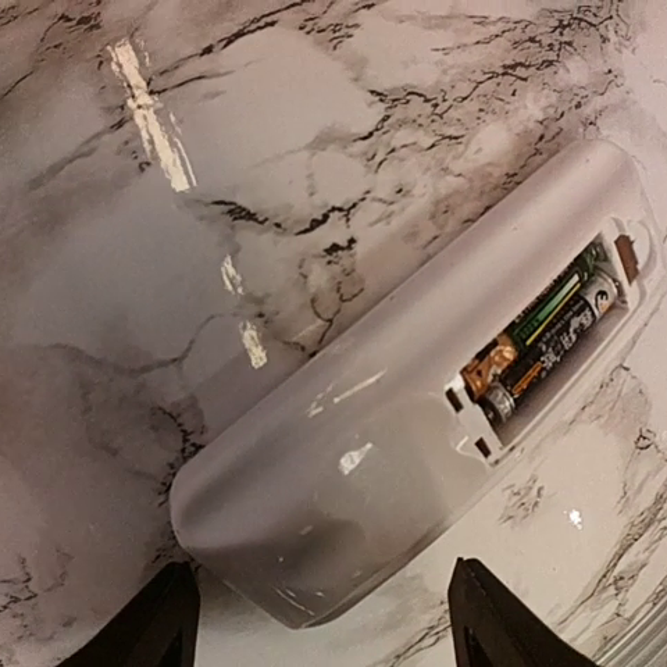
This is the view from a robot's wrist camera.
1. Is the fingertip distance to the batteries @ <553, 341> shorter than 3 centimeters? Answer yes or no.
no
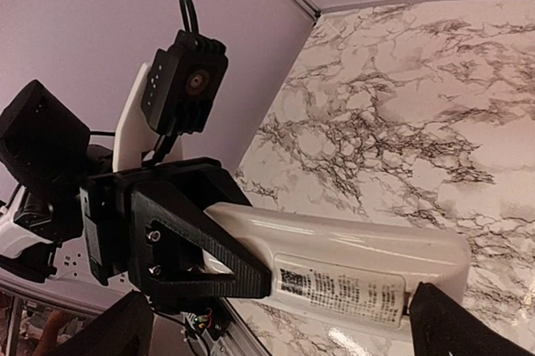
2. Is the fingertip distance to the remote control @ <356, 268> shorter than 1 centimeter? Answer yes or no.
no
